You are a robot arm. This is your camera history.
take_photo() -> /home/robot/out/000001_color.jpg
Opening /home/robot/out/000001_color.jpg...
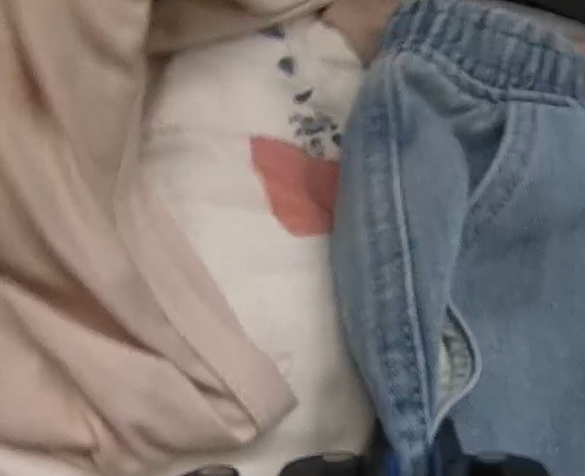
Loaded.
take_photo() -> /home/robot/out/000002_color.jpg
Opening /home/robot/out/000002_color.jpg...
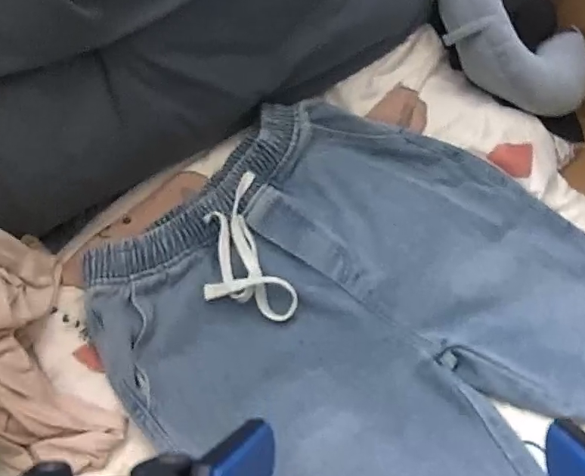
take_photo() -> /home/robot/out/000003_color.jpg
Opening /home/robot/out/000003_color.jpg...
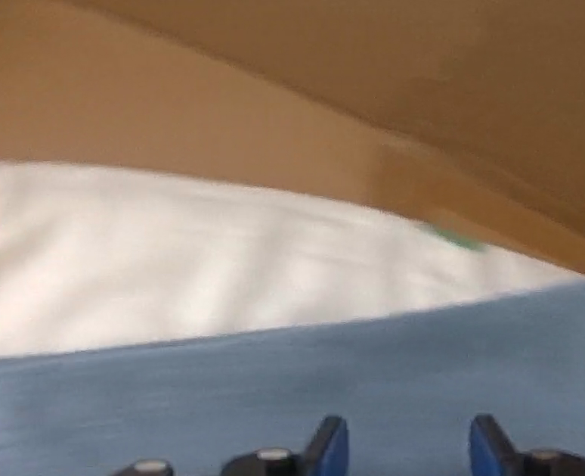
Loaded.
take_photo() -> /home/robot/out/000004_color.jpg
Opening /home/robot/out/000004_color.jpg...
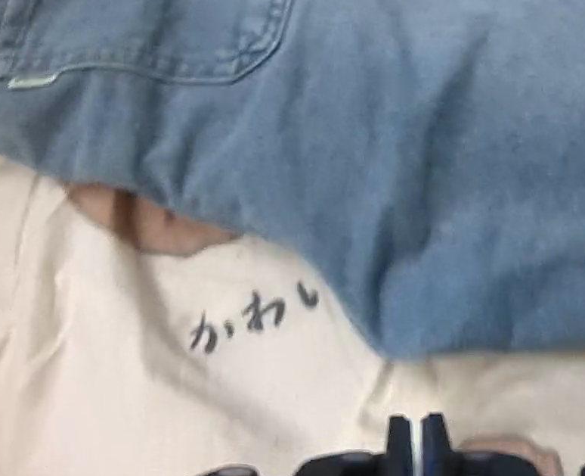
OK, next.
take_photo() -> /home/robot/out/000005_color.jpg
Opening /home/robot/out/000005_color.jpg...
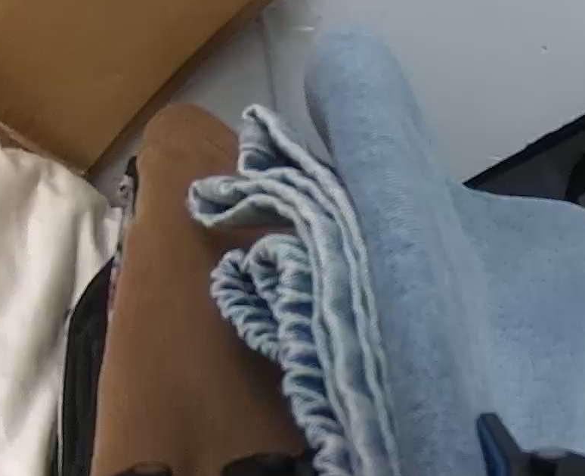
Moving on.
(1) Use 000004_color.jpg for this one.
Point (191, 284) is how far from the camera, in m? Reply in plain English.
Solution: From where the picture was taken, point (191, 284) is about 0.270 meters away.
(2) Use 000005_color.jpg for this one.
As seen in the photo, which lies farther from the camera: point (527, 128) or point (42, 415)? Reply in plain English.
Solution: Of point (527, 128) and point (42, 415), the one farther from the camera is point (527, 128).
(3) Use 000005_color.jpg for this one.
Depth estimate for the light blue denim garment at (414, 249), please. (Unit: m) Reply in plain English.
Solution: The light blue denim garment at (414, 249) lies at roughly 0.139 meters from the camera.
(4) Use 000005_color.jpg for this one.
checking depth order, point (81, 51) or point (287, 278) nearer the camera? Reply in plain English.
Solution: For point (81, 51) versus point (287, 278), closer to the camera is point (287, 278).
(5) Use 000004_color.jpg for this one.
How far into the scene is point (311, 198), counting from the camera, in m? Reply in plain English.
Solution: The camera is separated from point (311, 198) by 0.237 meters.
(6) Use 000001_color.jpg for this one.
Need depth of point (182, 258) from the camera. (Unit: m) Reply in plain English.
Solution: The distance between the lens and point (182, 258) is 0.158 meters.
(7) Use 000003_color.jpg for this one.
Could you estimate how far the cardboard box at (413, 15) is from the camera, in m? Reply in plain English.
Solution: Relative to the camera, the cardboard box at (413, 15) sits at a depth of 0.275 meters.
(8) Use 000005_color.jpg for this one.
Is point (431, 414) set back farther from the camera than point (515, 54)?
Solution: no
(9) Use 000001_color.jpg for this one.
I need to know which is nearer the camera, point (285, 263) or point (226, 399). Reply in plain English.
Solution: Weighing point (285, 263) against point (226, 399) for camera distance, the nearer is point (226, 399).
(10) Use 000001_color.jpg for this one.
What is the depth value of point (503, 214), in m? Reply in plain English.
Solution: The estimated depth of point (503, 214) from the camera is 0.170 meters.
